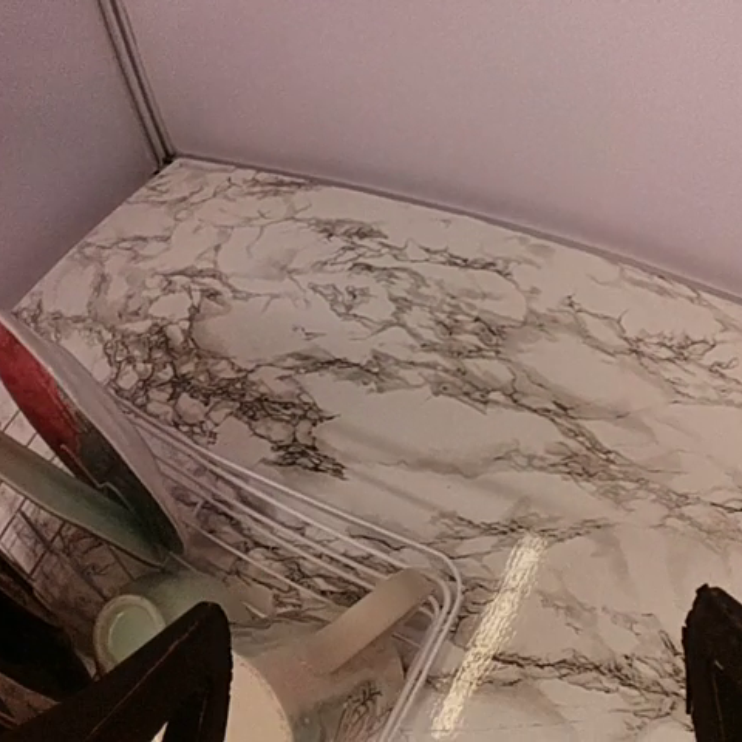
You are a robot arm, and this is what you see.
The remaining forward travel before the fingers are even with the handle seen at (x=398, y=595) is 9.9 cm.
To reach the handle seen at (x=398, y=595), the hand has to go left.
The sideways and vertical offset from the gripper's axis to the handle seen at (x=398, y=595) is 2.5 cm left and 10.7 cm down.
